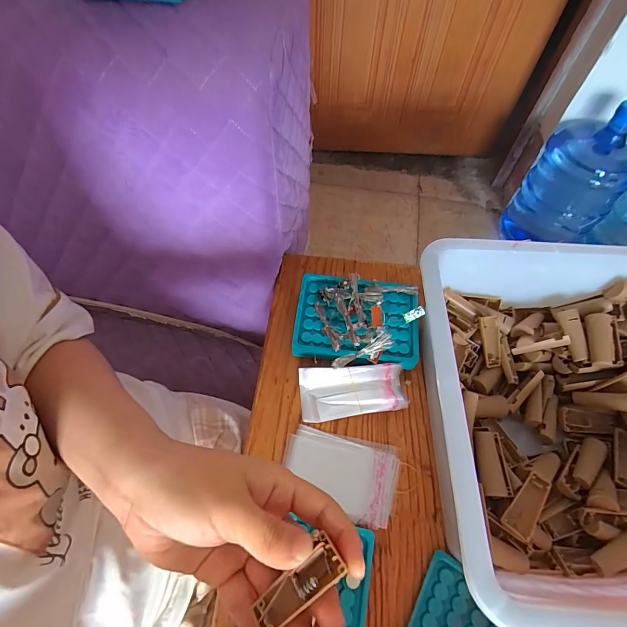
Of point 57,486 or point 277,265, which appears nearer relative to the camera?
point 57,486

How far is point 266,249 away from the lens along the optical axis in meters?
0.41

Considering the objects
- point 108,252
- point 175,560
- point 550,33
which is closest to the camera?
point 175,560

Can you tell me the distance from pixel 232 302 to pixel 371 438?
242 millimetres

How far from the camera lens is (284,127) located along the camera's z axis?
1.112ft

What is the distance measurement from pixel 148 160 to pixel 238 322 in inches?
9.30

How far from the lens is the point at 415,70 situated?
3.554 ft

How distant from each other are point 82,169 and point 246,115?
179 millimetres

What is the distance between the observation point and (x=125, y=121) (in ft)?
1.01

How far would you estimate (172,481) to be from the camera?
7.00 inches

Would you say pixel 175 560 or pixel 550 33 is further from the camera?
pixel 550 33

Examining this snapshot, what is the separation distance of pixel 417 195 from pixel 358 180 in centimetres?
21.2

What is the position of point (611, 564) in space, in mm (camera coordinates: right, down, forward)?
(224, 189, 270)

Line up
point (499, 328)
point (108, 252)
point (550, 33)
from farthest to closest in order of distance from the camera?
point (550, 33)
point (108, 252)
point (499, 328)

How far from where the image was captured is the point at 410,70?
1.09m

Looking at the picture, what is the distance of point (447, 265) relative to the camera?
34.6 cm

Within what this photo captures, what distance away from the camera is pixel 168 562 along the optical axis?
0.19m

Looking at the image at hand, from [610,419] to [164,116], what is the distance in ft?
1.59

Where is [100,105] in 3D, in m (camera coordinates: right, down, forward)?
(-0.179, -0.175, 0.303)

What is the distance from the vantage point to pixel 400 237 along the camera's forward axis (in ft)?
3.90

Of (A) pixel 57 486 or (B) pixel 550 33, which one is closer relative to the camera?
(A) pixel 57 486

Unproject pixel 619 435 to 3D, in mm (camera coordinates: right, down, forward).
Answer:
(278, 111, 327)

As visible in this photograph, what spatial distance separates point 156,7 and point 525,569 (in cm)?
52.2
